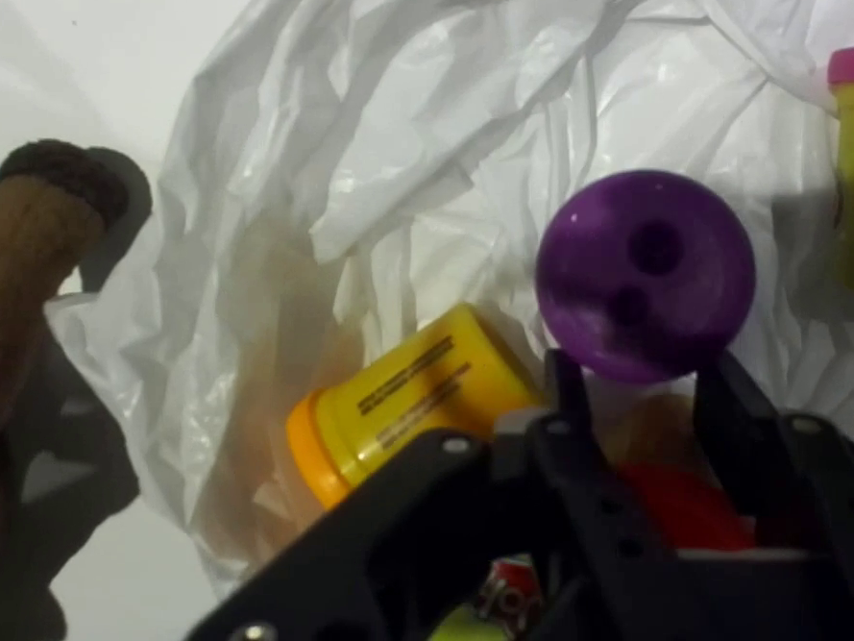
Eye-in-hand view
> Please work out how wide the purple container is. In m, please. No need to be exact.
0.05
> The purple container — depth? In m, please. No need to be exact.
0.15
